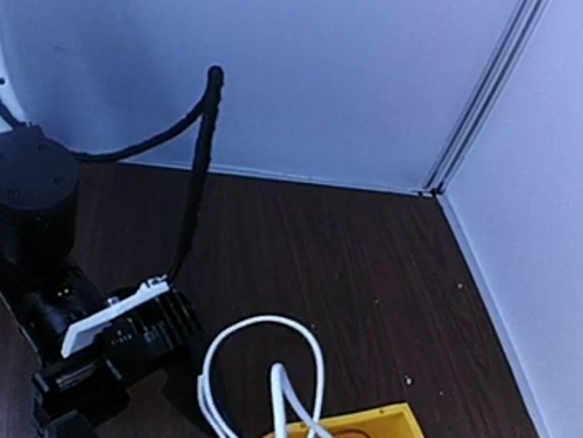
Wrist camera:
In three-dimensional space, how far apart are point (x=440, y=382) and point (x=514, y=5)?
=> roughly 0.58 m
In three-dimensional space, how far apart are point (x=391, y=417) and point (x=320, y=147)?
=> roughly 0.50 m
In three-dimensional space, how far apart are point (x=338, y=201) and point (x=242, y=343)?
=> roughly 0.32 m
